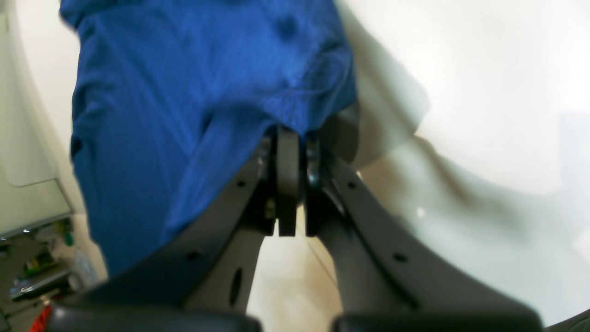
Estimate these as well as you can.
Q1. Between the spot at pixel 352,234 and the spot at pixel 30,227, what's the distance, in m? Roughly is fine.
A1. 0.82 m

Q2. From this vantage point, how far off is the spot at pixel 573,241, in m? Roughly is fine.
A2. 0.11 m

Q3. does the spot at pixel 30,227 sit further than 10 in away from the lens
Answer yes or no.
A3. Yes

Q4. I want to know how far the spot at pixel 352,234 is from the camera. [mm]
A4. 69 mm

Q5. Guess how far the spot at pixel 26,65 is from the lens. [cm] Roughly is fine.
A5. 56 cm

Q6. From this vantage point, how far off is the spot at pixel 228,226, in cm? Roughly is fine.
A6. 7 cm

